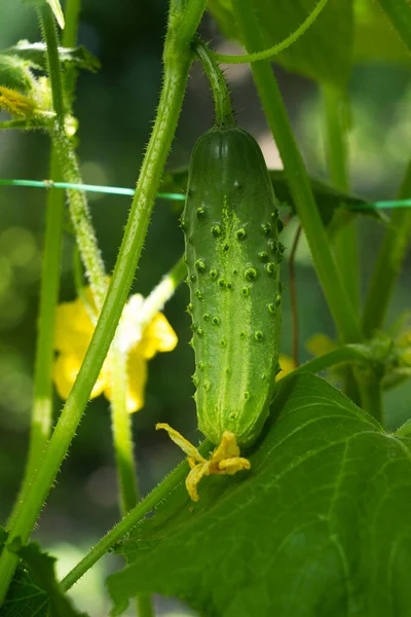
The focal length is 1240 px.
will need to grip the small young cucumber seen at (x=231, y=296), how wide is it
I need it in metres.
0.024
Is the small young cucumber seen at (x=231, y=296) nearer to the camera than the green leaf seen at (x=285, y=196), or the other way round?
small young cucumber
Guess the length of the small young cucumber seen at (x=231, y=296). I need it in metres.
0.092
